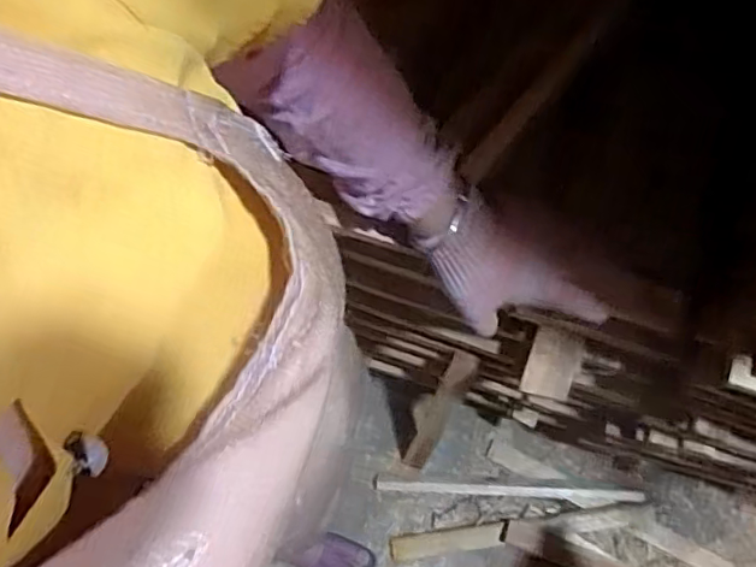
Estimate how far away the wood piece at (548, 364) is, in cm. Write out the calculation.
Endpoints: (565, 330), (542, 399)
Actual size ≈ 7.8 cm
Apparent size = sqrt((565 - 542)^2 + (399 - 330)^2) = 73 px
Focal length ≈ 670 px
Distance = focal length * actual size / apparent size = 670 * 7.8 / 73 = 71.6 cm
